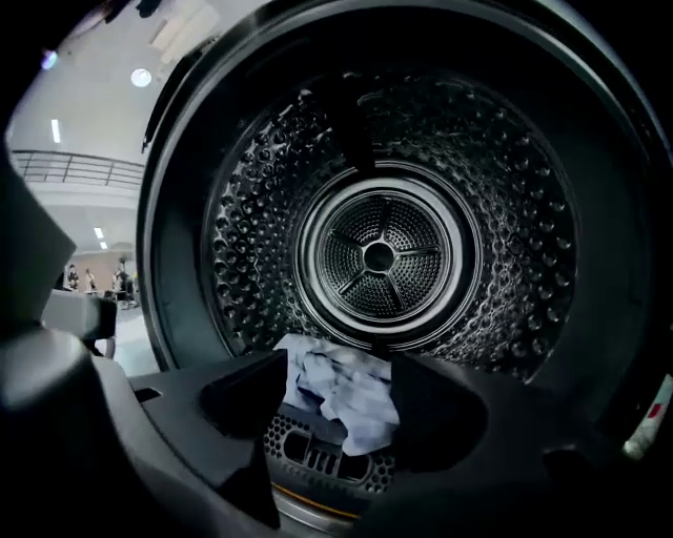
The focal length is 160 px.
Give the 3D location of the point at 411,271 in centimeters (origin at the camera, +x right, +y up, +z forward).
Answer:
(22.9, 1.3, 45.7)

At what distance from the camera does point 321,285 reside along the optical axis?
54.7 cm

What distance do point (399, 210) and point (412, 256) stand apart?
147 mm

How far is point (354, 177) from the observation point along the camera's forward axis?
0.450 meters

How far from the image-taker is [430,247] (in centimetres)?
42.9

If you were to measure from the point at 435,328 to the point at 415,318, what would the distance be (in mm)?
68

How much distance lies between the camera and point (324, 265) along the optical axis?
540 mm

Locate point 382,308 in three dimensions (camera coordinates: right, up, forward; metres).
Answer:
(0.149, -0.106, 0.503)

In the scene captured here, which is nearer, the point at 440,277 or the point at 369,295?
the point at 440,277

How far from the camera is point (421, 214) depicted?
1.401 feet

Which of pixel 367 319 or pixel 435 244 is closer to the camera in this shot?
pixel 435 244

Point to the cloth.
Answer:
(342, 395)

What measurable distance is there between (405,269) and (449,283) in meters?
0.138

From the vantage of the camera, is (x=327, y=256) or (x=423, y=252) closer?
(x=423, y=252)

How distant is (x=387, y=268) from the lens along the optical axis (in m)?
0.480

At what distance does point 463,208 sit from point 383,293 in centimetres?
35.0

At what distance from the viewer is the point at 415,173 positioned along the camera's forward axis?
0.396 metres

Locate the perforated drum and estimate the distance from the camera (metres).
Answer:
(378, 252), 0.484 metres

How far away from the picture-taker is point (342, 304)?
0.545 meters
